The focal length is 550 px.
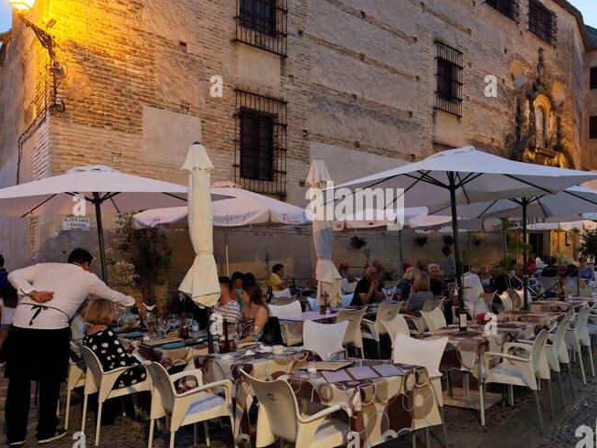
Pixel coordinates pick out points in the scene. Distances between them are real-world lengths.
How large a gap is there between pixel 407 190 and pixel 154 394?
4.66 m

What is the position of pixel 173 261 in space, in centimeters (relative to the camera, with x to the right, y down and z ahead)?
(-240, 76, 1102)

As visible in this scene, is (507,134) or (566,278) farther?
(507,134)

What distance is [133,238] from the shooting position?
1034cm

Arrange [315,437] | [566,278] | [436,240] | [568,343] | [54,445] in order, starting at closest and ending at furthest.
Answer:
[315,437], [54,445], [568,343], [566,278], [436,240]

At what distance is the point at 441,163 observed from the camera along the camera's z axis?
20.3 feet

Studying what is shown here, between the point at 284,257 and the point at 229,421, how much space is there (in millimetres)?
7698

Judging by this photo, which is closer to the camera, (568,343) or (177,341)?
(177,341)

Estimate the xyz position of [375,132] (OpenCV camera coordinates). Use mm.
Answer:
(2197, -2559, 15323)

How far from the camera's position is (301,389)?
3.71m

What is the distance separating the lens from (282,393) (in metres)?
3.41

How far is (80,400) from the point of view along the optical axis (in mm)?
6543

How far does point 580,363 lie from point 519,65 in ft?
58.9

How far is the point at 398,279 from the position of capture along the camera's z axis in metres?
15.4

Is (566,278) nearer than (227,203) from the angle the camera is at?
No

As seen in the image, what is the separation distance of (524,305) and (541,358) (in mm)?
2810

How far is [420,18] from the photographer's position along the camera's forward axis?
17047 millimetres

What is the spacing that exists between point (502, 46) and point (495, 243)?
7.62 metres

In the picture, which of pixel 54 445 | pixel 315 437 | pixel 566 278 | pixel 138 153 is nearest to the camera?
pixel 315 437

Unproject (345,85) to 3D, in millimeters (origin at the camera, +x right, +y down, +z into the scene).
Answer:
(1275, -3622, 14510)

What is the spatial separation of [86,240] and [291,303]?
13.4ft

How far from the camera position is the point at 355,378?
12.2 ft

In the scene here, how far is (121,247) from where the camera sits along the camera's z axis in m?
10.3
